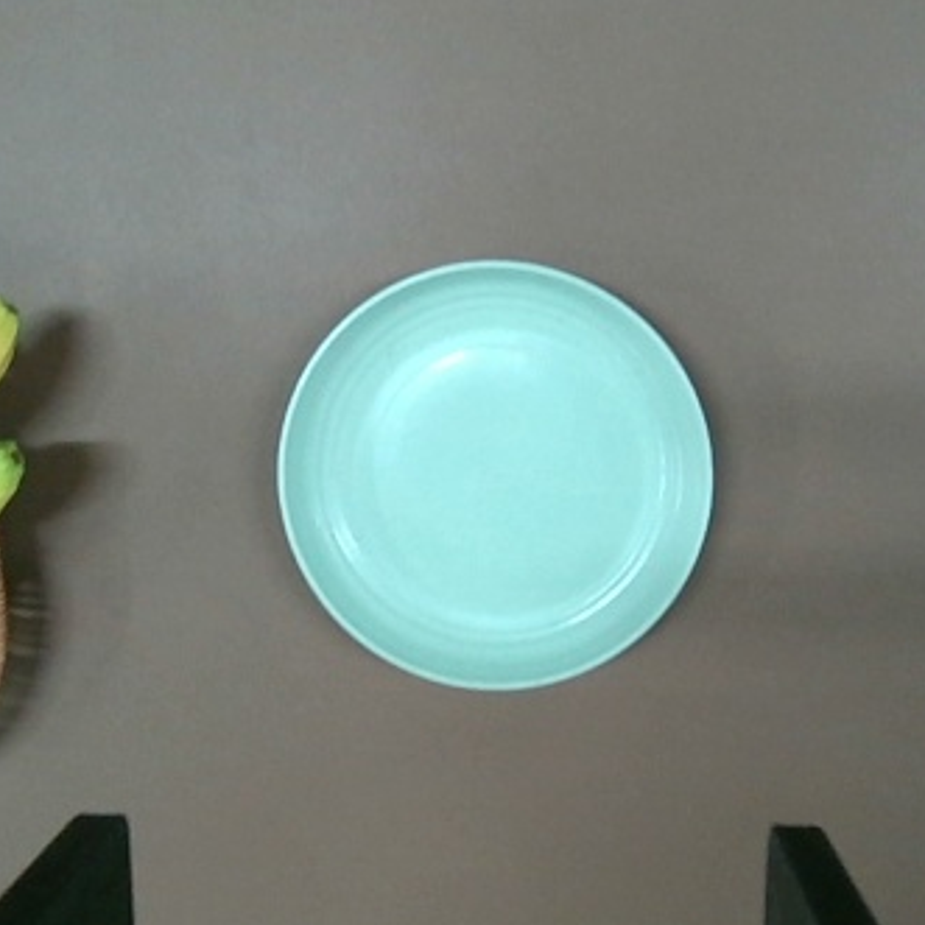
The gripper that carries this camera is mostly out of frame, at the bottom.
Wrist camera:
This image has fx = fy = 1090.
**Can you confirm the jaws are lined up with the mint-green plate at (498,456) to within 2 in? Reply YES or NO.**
YES.

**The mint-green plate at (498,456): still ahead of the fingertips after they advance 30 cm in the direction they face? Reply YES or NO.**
YES.

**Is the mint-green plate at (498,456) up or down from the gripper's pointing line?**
Up.

